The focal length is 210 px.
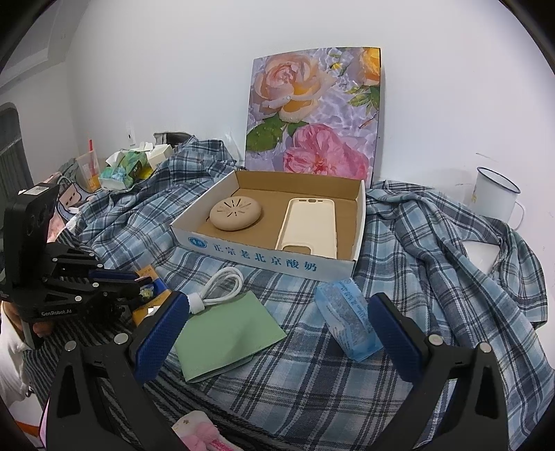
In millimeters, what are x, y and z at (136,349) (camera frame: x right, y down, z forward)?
(-52, 43, 57)

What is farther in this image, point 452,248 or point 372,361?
point 452,248

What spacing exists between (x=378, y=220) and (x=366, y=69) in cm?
28.4

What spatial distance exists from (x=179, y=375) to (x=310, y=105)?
0.463 meters

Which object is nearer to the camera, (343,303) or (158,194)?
(343,303)

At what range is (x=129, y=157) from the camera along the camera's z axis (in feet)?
1.543

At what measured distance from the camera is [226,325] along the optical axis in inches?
7.05

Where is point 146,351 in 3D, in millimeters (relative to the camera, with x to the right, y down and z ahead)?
(-49, 45, 60)

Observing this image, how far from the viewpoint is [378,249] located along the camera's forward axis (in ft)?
0.824

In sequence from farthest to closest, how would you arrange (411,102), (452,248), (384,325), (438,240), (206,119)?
(206,119)
(411,102)
(438,240)
(452,248)
(384,325)

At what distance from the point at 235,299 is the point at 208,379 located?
0.087 m

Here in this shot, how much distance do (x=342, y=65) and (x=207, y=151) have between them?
39.0 cm

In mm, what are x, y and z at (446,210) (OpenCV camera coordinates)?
(276, -35, 265)

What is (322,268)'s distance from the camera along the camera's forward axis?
0.681 feet

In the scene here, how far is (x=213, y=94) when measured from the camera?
0.528 m

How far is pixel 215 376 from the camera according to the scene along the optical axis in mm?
143

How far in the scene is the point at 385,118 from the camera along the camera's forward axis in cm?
37.0

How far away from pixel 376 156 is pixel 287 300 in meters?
0.393

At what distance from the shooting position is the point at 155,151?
1.699ft

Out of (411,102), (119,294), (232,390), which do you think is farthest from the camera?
(411,102)

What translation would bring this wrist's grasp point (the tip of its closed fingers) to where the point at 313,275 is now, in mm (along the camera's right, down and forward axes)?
(37, 10, 90)

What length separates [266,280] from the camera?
23.1 cm

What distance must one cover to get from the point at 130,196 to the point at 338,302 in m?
0.511

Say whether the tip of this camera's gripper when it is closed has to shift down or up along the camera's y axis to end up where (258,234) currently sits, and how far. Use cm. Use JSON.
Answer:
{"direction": "up", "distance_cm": 3.3}

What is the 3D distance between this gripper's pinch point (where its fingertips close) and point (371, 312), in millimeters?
57

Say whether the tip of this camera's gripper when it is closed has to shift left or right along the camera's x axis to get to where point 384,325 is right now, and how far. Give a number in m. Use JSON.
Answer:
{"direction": "right", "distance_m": 0.050}

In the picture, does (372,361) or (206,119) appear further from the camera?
(206,119)
